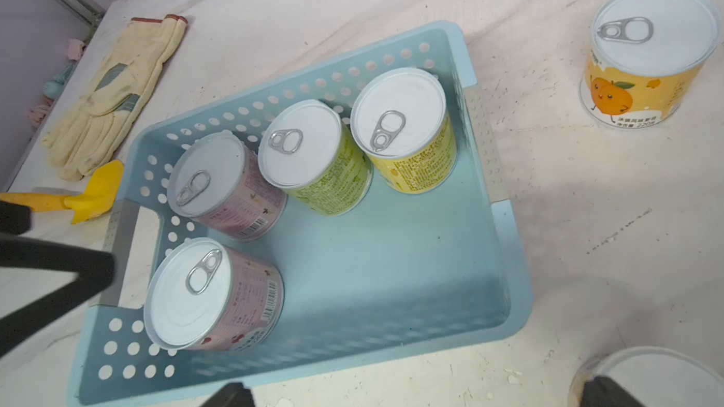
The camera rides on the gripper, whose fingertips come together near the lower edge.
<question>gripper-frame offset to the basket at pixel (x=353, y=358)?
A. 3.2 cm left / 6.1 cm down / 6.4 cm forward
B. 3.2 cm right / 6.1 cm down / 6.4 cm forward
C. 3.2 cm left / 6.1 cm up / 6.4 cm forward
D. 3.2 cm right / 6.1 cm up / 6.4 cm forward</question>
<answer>A. 3.2 cm left / 6.1 cm down / 6.4 cm forward</answer>
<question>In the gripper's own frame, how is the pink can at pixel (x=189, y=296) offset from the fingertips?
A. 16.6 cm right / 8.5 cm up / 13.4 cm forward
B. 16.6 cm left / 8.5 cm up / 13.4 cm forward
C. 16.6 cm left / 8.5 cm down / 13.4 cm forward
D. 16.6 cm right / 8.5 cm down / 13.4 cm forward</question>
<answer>C. 16.6 cm left / 8.5 cm down / 13.4 cm forward</answer>
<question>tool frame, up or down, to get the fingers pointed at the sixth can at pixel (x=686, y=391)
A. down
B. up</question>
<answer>A. down</answer>
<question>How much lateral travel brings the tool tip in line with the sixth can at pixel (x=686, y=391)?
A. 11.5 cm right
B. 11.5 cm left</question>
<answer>A. 11.5 cm right</answer>
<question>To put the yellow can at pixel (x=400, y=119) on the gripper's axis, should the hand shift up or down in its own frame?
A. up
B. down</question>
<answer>A. up</answer>
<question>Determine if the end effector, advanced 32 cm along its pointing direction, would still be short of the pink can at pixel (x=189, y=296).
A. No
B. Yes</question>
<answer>A. No</answer>
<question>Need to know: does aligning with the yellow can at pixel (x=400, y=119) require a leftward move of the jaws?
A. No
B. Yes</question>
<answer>B. Yes</answer>
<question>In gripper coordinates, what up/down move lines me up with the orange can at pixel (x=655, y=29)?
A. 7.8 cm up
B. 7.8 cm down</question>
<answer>A. 7.8 cm up</answer>
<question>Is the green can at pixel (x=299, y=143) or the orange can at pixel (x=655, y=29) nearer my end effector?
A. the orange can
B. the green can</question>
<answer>B. the green can</answer>
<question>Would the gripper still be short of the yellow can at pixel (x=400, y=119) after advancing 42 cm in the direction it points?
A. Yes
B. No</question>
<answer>B. No</answer>
